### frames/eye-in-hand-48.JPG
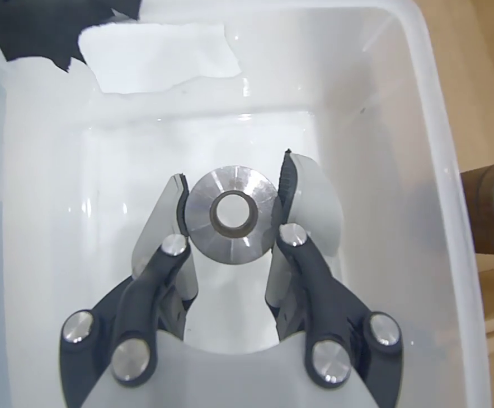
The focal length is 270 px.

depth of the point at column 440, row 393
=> 4.3 in.
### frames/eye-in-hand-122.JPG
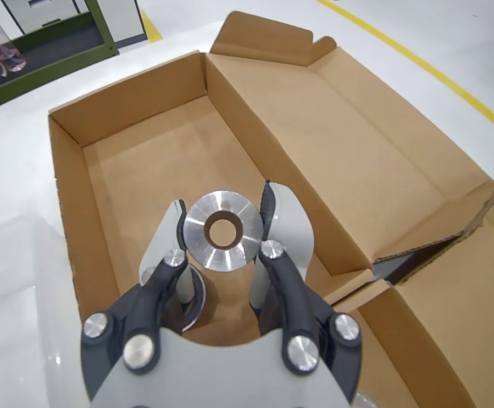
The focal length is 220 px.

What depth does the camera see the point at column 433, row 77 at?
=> The camera is 52.8 in from the point at column 433, row 77.
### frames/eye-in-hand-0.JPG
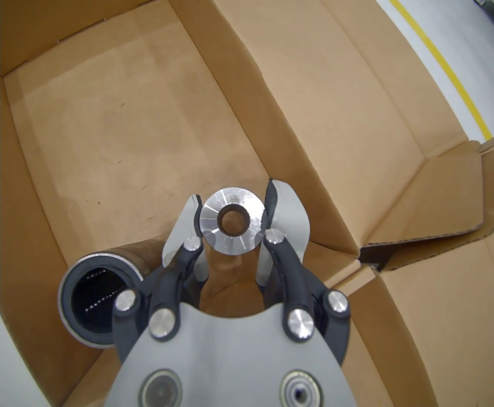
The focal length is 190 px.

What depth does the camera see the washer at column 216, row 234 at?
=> Roughly 4.4 in.
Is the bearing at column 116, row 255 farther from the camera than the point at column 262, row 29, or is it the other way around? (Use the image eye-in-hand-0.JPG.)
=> The point at column 262, row 29 is the more distant one.
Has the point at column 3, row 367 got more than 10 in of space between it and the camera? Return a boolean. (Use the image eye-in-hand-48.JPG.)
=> false
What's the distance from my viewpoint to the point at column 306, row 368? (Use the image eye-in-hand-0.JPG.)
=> Around 1.9 in.
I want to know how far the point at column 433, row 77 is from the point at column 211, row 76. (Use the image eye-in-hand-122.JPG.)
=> My estimate is 67.0 in.
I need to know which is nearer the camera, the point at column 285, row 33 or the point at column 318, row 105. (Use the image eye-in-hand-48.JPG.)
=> The point at column 285, row 33 is closer to the camera.
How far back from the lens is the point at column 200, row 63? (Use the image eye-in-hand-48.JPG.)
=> Its depth is about 5.1 in.
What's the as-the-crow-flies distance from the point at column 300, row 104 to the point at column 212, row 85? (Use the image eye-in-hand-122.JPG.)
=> Straight line: 5.0 in.
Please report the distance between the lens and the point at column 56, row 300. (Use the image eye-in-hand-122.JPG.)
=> Roughly 8.3 in.
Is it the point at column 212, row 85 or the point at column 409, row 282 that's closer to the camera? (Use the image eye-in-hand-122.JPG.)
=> It looks like the point at column 409, row 282 is nearer.
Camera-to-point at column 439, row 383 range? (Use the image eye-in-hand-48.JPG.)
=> The camera is 4.3 in from the point at column 439, row 383.
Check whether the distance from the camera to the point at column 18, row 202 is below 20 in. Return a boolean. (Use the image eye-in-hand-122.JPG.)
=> true
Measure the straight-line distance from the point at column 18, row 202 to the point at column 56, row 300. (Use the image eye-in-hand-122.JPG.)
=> Around 6.3 in, point to point.
